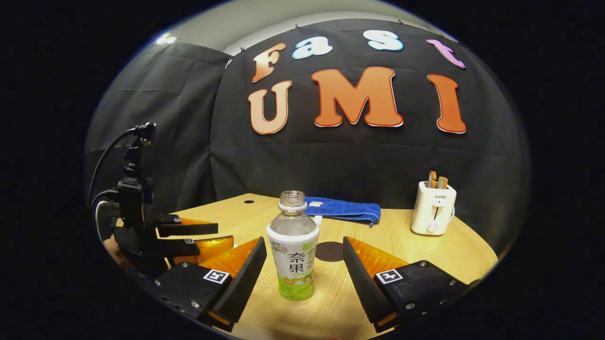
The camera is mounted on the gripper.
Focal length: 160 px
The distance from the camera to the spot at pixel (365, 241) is 33.8 cm.
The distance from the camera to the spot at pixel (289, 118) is 62.9 cm.
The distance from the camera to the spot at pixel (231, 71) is 75.7 cm.
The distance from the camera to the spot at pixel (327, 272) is 23.3 cm.
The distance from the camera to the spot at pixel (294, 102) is 59.9 cm.
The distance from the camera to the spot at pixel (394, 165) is 47.9 cm.
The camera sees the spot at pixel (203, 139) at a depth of 81.9 cm.
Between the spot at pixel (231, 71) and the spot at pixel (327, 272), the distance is 131.2 cm.
